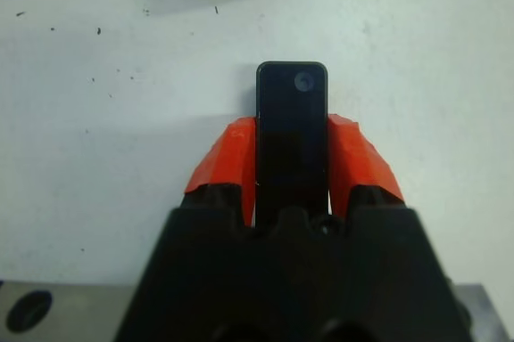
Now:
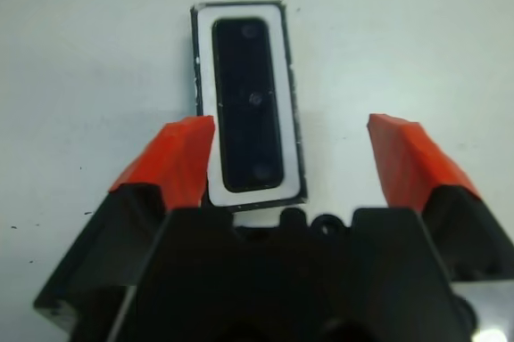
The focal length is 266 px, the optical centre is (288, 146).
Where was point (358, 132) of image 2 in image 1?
out of view
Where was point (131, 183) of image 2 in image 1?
on the gripper
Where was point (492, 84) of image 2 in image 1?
out of view
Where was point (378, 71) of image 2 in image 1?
out of view
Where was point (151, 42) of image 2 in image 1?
out of view
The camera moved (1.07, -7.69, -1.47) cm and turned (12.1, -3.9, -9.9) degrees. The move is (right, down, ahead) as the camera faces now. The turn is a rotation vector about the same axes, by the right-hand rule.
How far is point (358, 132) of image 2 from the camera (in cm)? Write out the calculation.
Match in image 1: out of view, so can't triangulate
Estimated depth ≈ 15.8 cm
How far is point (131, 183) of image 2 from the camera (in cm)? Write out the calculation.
Match in image 1: it moves with the camera, so can't triangulate
Estimated depth ≈ 7.5 cm
